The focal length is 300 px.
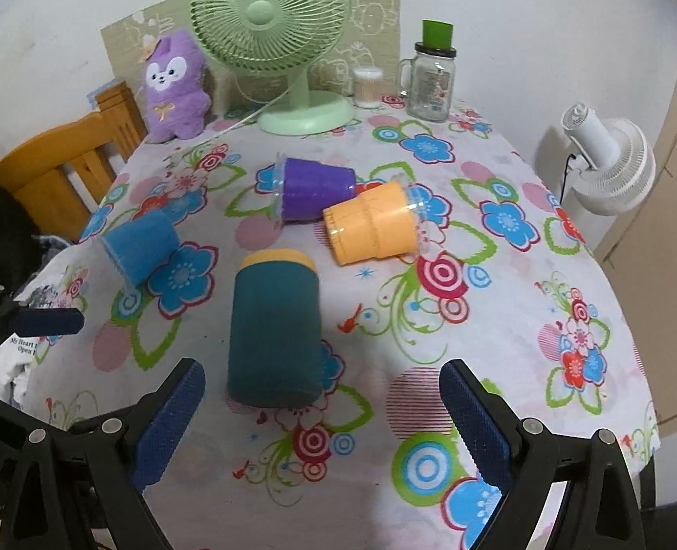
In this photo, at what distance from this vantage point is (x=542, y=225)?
318 millimetres

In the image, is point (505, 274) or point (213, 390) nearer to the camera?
point (213, 390)

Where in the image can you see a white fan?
(610, 162)

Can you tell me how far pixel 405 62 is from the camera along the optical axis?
49.9cm

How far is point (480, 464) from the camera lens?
7.3cm

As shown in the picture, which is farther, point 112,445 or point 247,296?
point 247,296

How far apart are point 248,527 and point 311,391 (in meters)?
0.118

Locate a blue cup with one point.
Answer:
(143, 245)

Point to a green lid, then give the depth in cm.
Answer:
(438, 35), 35.2 cm

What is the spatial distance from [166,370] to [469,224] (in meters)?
0.342

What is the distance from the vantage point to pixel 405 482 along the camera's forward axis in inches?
6.73

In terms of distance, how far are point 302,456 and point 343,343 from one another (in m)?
0.095

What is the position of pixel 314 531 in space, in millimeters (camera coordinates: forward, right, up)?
(150, -13, -176)

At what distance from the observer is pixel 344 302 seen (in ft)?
0.855

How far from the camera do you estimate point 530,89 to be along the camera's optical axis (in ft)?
1.746

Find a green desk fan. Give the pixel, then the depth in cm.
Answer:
(275,37), 28.5 cm

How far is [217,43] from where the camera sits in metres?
0.289

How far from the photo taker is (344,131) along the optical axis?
449 millimetres

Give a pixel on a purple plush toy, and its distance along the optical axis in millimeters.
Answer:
[175, 86], 398 millimeters

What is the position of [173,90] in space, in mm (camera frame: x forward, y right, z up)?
(401, -287, 331)

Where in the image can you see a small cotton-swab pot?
(366, 87)

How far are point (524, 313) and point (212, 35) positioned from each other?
0.493 metres

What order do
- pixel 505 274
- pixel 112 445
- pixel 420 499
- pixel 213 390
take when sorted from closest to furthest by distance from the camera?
pixel 112 445, pixel 420 499, pixel 213 390, pixel 505 274
